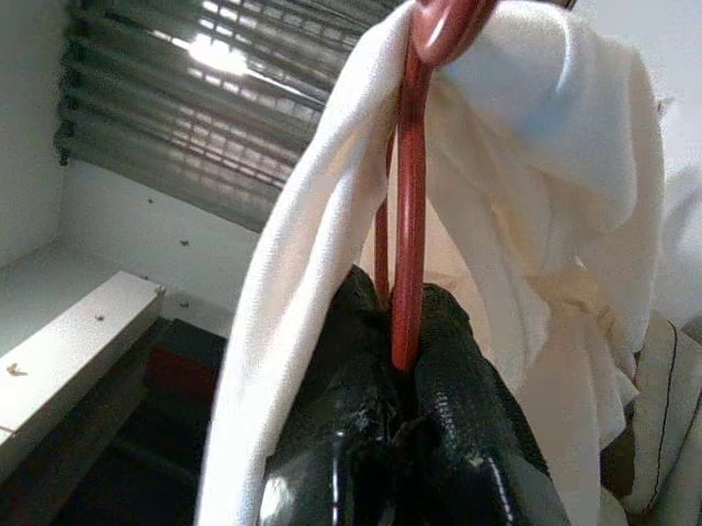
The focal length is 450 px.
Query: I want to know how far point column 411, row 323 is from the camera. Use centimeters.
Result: 6.5 centimeters
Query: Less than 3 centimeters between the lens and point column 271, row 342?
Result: no
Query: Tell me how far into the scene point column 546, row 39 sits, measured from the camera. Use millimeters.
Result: 98 millimeters
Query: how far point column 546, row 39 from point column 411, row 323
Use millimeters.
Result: 75 millimeters
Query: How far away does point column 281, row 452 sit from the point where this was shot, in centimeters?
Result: 6.1 centimeters
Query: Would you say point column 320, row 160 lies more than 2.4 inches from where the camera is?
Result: yes
